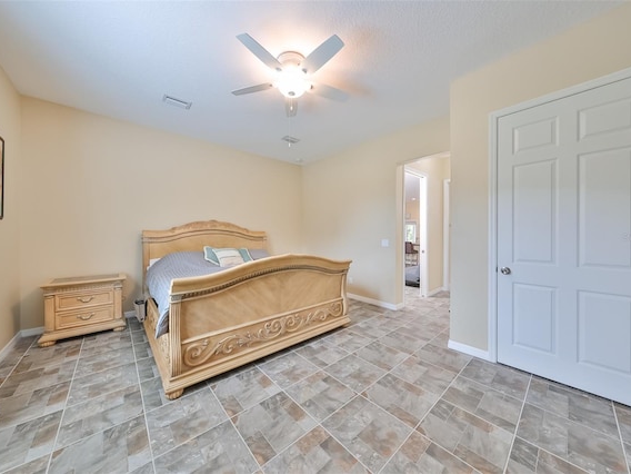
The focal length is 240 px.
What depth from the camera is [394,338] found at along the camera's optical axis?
9.11 feet

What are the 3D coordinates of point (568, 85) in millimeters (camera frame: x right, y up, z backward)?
(1919, 1156, -1951)

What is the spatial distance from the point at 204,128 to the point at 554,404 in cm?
457

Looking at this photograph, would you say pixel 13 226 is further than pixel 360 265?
No

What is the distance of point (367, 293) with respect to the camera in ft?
13.8

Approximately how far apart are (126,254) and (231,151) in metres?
2.31

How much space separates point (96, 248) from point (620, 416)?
16.7 feet

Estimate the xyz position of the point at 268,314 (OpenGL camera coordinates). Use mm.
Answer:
(-462, -740, -2324)

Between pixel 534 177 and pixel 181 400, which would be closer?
pixel 181 400

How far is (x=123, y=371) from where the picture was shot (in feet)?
6.64

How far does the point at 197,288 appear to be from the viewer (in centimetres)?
183

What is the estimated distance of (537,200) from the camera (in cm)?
209

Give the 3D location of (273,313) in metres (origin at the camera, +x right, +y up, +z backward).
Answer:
(-0.42, -0.74, -2.37)

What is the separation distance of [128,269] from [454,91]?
14.7 feet

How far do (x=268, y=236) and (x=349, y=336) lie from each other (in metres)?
2.72

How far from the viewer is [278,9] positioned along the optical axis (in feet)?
5.42

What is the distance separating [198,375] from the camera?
1.83m

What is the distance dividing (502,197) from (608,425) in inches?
65.0

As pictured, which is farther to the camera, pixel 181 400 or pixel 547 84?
pixel 547 84

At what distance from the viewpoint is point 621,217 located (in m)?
1.77

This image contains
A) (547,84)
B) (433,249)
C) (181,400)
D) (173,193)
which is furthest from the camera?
(433,249)

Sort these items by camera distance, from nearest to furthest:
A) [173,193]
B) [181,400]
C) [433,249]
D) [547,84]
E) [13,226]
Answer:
1. [181,400]
2. [547,84]
3. [13,226]
4. [173,193]
5. [433,249]

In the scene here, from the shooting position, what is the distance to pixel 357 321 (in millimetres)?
3315
